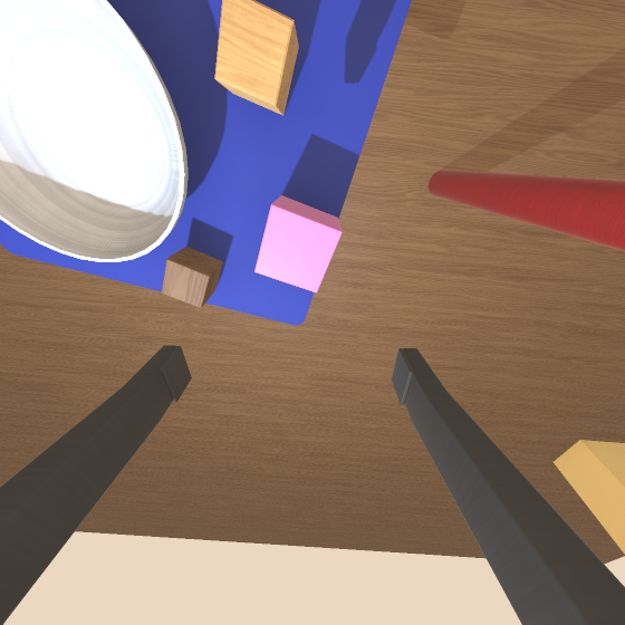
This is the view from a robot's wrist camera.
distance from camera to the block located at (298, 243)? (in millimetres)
178
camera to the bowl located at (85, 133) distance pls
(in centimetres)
18.6
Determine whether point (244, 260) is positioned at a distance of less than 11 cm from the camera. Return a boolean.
False
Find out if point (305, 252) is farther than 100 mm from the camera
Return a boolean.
True
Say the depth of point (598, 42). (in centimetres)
71.7
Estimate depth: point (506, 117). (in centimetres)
81.4
